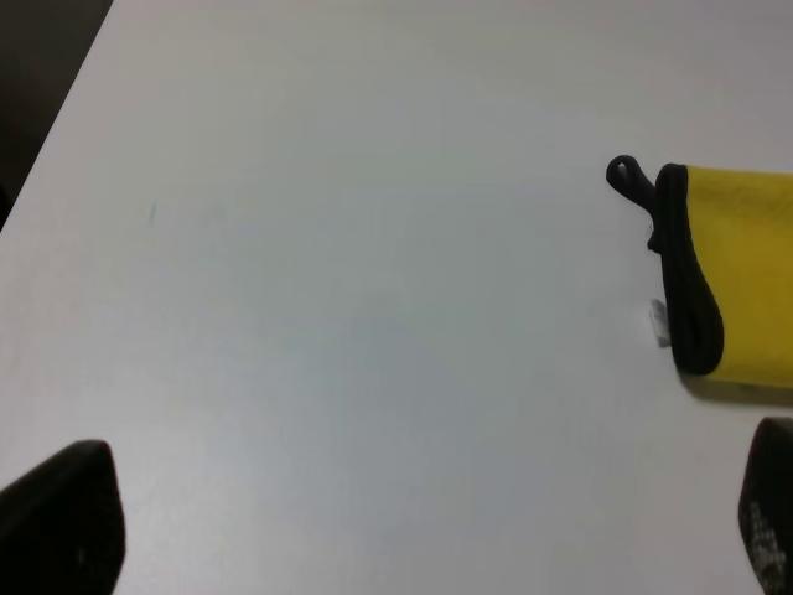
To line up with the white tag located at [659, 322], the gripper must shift right.
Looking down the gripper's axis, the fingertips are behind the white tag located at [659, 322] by 0.25 m.
